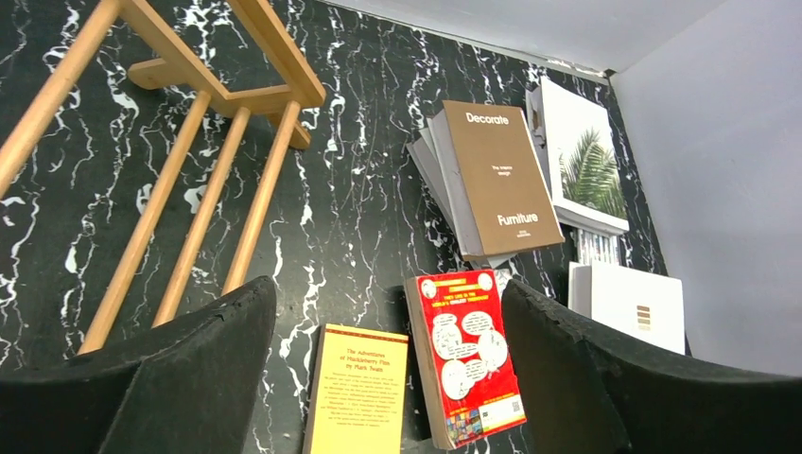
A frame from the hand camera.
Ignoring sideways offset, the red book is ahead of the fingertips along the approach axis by 64 mm.
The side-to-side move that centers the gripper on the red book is 99 mm right.
